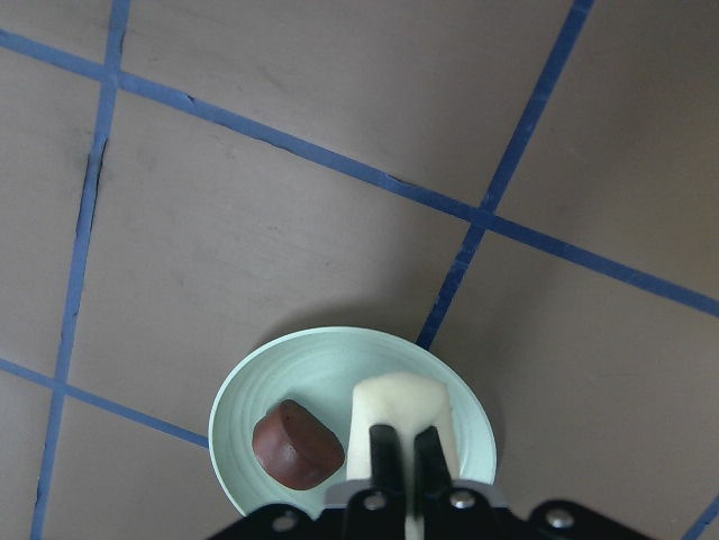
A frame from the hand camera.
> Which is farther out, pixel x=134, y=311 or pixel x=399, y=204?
pixel x=134, y=311
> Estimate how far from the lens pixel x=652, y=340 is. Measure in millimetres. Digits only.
329
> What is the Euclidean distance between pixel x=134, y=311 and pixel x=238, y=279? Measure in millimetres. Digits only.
83
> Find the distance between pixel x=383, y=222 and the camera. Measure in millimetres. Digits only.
324
